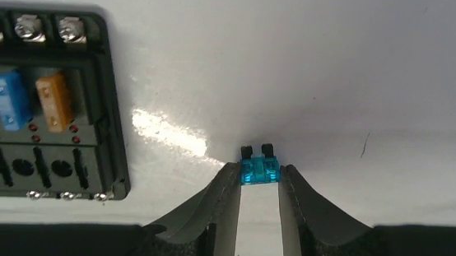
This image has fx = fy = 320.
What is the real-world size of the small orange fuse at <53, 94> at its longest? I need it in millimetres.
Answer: 19 millimetres
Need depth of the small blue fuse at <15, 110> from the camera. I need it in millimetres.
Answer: 114 millimetres
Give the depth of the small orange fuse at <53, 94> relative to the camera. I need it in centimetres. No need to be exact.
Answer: 11 centimetres
